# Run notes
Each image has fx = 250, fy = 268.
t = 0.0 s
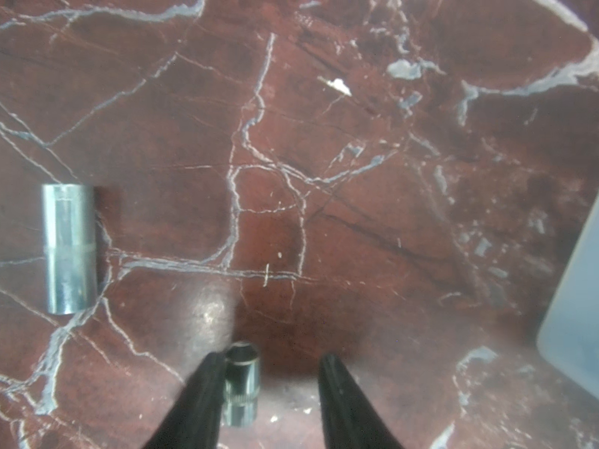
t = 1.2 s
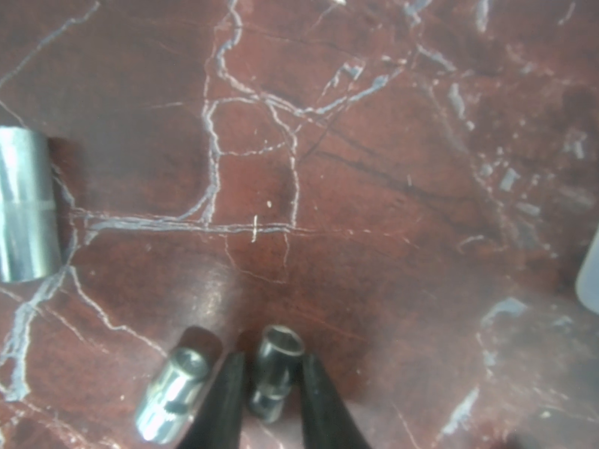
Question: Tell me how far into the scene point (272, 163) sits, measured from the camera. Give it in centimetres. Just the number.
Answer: 9

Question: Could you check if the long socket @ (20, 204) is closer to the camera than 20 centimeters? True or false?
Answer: True.

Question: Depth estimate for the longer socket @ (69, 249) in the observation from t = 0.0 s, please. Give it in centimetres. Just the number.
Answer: 9

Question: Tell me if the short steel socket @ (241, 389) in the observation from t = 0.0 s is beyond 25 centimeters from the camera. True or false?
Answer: False.

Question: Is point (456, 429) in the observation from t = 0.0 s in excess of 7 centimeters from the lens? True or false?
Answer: True.

